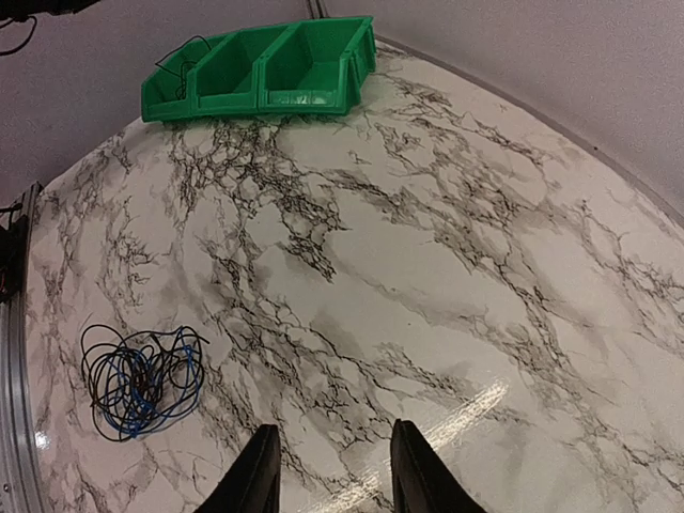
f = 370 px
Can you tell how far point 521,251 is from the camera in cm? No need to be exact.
29
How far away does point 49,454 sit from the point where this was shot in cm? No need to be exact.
27
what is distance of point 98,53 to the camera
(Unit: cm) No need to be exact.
54
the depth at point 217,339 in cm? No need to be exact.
31
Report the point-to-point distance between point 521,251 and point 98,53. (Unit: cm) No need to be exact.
77
